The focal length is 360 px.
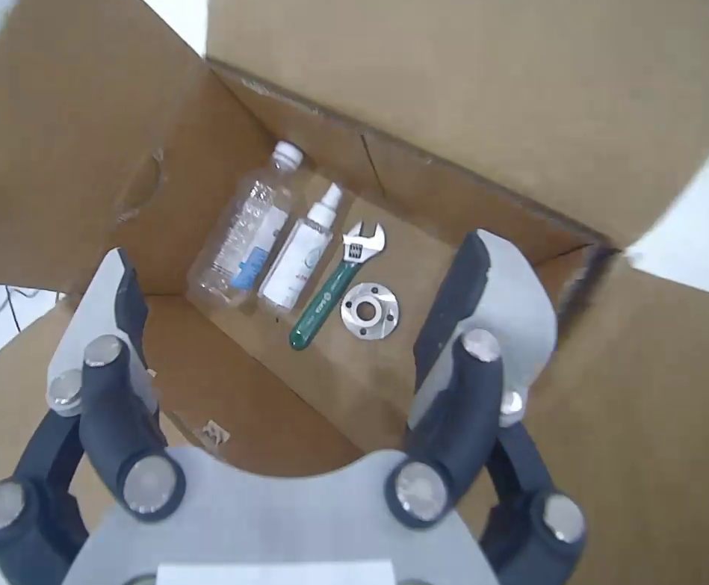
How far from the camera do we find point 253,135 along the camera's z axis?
32.8 centimetres

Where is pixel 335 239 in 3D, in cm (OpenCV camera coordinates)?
(-2.1, -5.5, 37.1)

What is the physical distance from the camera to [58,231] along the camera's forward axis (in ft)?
0.739

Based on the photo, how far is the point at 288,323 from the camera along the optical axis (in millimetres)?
381

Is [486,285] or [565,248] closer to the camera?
[486,285]

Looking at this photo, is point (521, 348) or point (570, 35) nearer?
point (521, 348)

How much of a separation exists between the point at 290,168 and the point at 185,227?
12.1 centimetres

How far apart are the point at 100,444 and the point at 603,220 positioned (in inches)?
8.25

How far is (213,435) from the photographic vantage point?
25.6 cm

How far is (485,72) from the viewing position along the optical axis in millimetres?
168

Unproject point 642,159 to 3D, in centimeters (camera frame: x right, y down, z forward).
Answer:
(12.5, -5.7, 16.1)

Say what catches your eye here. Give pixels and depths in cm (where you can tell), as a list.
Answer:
- clear bottle (237,234)
- metal flange (370,308): 36.5 cm
- white spray bottle (302,252): 34.6 cm
- green-handled wrench (335,283): 36.6 cm

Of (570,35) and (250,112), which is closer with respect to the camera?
(570,35)

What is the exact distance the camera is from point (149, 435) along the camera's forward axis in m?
0.066

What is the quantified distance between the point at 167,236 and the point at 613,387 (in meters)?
0.331

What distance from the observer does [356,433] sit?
367 mm

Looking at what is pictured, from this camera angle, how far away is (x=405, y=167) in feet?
0.750
